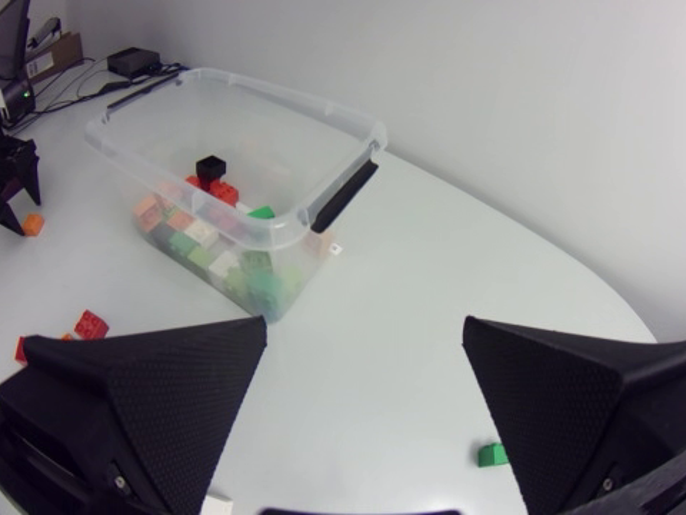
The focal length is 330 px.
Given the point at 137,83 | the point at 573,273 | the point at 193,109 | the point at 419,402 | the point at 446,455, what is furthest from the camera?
the point at 137,83

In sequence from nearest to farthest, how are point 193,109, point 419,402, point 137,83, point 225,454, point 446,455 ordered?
point 225,454, point 446,455, point 419,402, point 193,109, point 137,83

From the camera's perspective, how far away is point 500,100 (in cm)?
42.5

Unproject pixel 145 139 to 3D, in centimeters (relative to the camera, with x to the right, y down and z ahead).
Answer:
(-24.6, -13.9, 32.7)

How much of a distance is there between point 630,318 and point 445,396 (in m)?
0.420

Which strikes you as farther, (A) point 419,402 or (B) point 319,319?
(B) point 319,319

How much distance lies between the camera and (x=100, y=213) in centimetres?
39.6

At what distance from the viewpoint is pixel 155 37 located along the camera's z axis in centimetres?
80.1

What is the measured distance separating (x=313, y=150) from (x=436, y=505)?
389mm

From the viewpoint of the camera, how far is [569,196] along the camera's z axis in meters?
0.445

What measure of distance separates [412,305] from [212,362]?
0.326m

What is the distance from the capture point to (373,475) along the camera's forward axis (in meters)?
0.252

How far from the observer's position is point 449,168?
55.6 cm

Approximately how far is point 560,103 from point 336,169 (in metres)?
0.389

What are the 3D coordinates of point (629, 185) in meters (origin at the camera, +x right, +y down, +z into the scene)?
(0.456, -0.110, 0.360)

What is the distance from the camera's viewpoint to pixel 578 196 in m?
0.435

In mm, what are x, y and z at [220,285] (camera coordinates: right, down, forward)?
(-131, 31, 331)

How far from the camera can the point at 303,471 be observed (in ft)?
0.812

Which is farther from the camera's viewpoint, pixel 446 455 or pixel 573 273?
pixel 573 273

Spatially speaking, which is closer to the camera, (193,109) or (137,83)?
(193,109)

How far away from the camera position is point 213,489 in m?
0.221

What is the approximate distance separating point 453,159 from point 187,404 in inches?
22.40

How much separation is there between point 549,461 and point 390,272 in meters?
0.356
